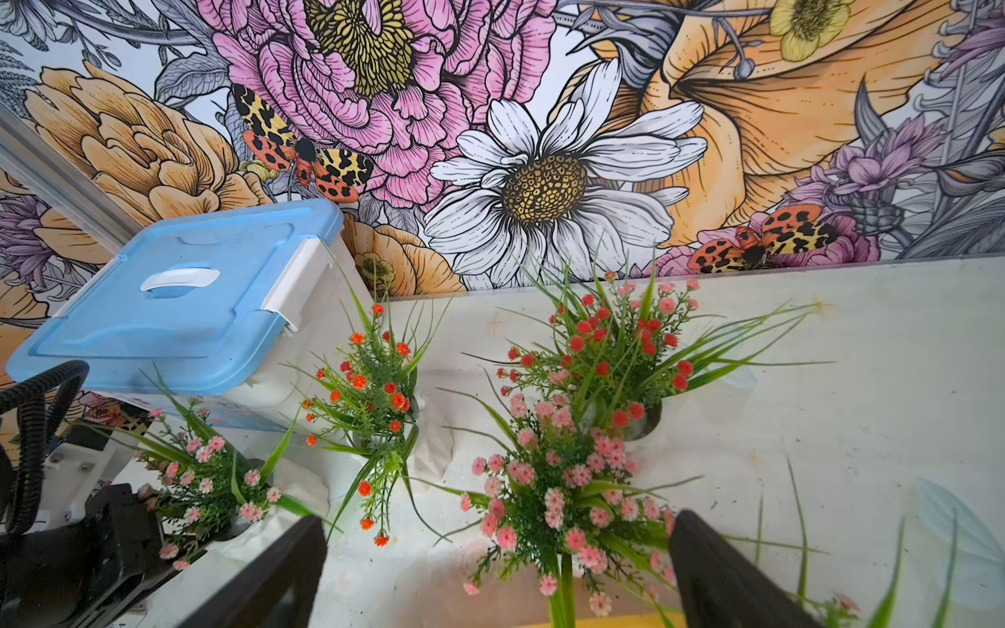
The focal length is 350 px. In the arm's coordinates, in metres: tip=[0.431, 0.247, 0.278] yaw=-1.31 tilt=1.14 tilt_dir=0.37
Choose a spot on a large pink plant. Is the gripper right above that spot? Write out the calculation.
Large pink plant: at (382, 75)
Spot straight below the gripper: (550, 577)
Error right in the image ≈ -0.115 m
Error up in the image ≈ 0.375 m
Image right, in the arm's axes = (cos(yaw), sin(yaw)) = (cos(-1.31), sin(-1.31)) = (0.258, -0.966)
Image up, in the arm's axes = (-sin(yaw), cos(yaw)) = (0.966, 0.258)
Move = error right · image right + error up · image up = -0.115 · (0.258, -0.966) + 0.375 · (0.966, 0.258) = (0.333, 0.208) m
Goal = tip + move = (0.431, 0.247) + (0.333, 0.208) = (0.764, 0.455) m
Distance to move = √(0.333² + 0.208²) = 0.393 m
Lined up (within 0.02 m)? 0.393 ≥ 0.02, so no
